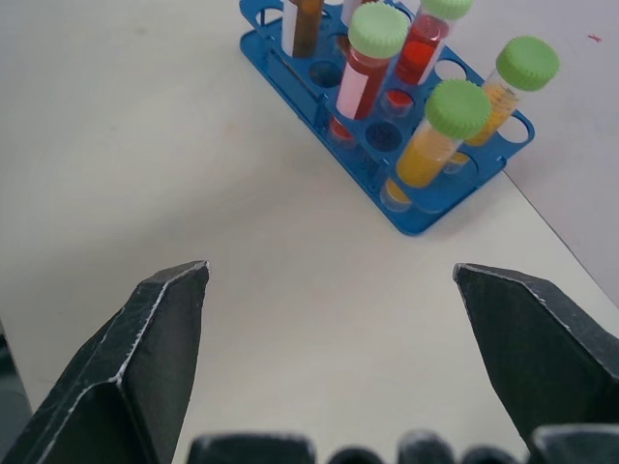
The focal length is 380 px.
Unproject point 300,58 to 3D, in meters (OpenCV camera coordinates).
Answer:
(-0.003, -0.134, 0.297)

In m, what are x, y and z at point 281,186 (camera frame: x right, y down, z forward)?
(-0.018, -0.036, 0.311)

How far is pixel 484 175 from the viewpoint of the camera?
27.5cm

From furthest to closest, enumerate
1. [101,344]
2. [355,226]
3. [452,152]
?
1. [355,226]
2. [452,152]
3. [101,344]

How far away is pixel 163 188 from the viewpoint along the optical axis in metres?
0.29

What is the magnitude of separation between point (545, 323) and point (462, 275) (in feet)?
0.11

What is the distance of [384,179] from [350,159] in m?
0.04

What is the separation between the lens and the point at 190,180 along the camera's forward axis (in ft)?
0.98

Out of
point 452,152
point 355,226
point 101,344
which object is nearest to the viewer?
point 101,344

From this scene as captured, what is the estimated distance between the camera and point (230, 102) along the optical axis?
333 millimetres

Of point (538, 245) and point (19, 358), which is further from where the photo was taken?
point (538, 245)

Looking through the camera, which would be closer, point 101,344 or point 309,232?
point 101,344

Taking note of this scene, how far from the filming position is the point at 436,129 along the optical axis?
211mm

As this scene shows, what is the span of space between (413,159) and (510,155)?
3.66 inches

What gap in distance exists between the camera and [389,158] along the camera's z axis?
0.27 meters

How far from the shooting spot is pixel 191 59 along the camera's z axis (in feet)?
1.12

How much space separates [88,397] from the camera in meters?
0.06

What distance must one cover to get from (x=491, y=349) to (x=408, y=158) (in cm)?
18.0

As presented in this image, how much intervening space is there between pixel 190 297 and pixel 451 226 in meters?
0.28

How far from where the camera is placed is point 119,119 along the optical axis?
308mm

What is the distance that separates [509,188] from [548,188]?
0.132ft

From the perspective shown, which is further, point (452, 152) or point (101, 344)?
point (452, 152)

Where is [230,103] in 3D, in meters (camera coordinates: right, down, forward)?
(-0.064, -0.111, 0.332)
